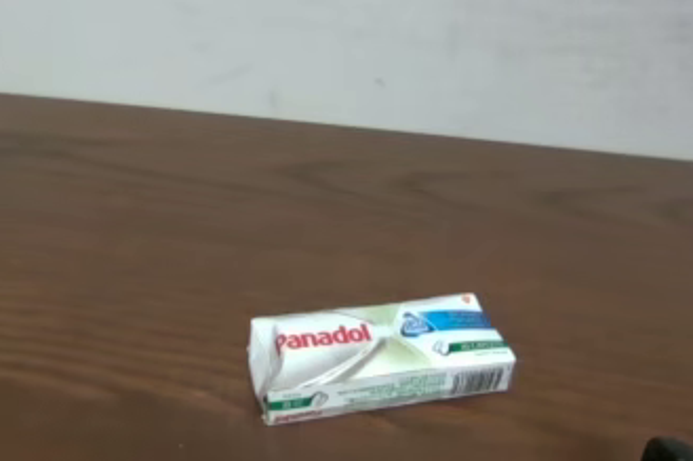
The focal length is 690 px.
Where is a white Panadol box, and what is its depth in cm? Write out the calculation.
Position in the image: (342, 361)
Edge pixels: (250, 373), (500, 336)
Apparent size = sqrt((500 - 250)**2 + (373 - 336)**2) = 253 px
Actual size ~ 12.2 cm
Distance from the camera = focal length * actual size / apparent size = 690 * 12.2 / 253 = 33.3 cm
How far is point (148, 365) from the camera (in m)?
0.345
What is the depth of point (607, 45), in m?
0.551
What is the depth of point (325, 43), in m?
0.572
